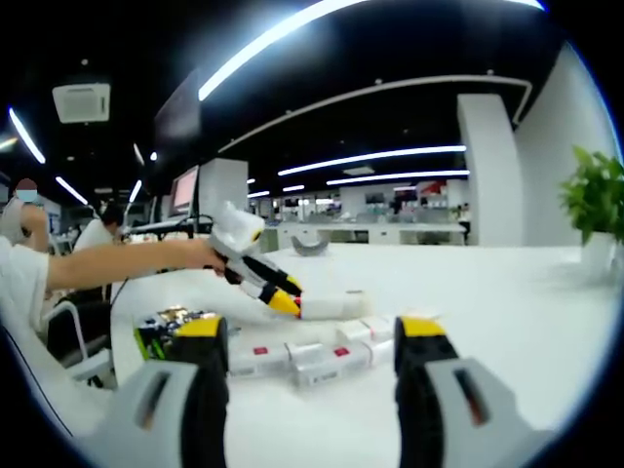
depth at the tube at <333, 305>	316 millimeters
the green packet at <166, 325> → the tube at <333, 305> length	289 millimeters
distance camera to the spot at <147, 283>	464 millimeters
